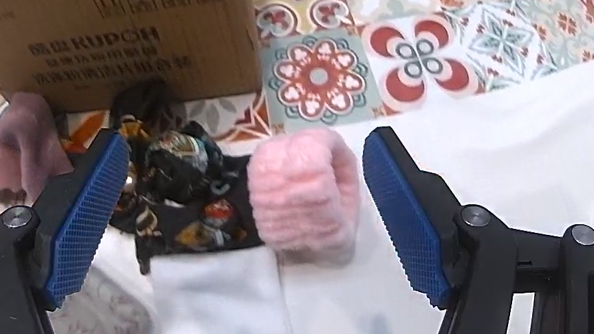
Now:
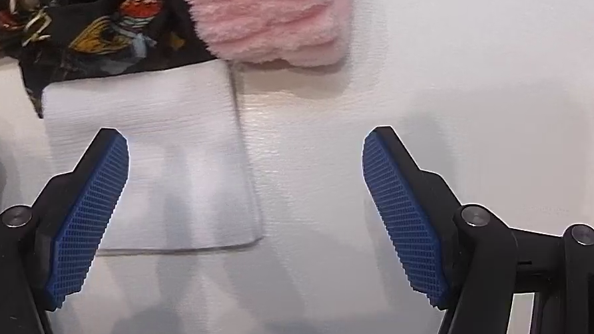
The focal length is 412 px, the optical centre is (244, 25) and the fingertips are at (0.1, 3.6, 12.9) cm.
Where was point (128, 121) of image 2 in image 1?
[209, 282]
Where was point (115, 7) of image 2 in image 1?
[202, 211]
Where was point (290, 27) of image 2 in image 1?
[317, 237]
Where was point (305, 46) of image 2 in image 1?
[326, 247]
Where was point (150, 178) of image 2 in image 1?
[223, 316]
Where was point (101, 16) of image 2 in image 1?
[195, 220]
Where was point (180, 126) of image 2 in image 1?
[242, 285]
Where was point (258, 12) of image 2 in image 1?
[299, 228]
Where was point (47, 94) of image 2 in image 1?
[153, 263]
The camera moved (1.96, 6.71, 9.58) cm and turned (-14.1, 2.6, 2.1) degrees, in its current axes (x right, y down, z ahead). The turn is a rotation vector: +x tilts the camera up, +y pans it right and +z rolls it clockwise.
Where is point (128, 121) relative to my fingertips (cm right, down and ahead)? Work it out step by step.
Same point in image 1: (209, 282)
Lens distortion: large, but it mostly cancels out here
With the camera's turn undone = (209, 282) rotated by (14.1, -2.6, -2.1) degrees = (202, 160)
Disparity in x = 202 − 128 = 74 px
Pixels from centre = 202 − 244 = -42 px
Depth = (focal length × move right − pixels from centre × move ahead) ÷ disparity = (412 × 1.96 − (-42) × 9.58) ÷ 74 = (807.52 − (-402.36)) ÷ 74 = 1209.88 ÷ 74 = 16.3 cm
Right of the camera ≈ -4.9 cm
Down from the camera ≈ 4.0 cm
From the fingertips = (right, down, depth) − fingertips = (-4.9, 4.0, 16.3) − (0.1, 3.6, 12.9) = (-5.0, 0.4, 3.4) cm
Between the fingers? no
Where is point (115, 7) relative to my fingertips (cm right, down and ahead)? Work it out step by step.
Same point in image 1: (202, 211)
Lens distortion: too large to triangulate
Estimated depth ≈ 17.0 cm
Right of the camera ≈ -5.5 cm
Down from the camera ≈ -0.7 cm
From the fingertips = (right, down, depth) − fingertips = (-5.5, -0.7, 17.0) − (0.1, 3.6, 12.9) = (-5.6, -4.3, 4.1) cm
Between the fingers? no
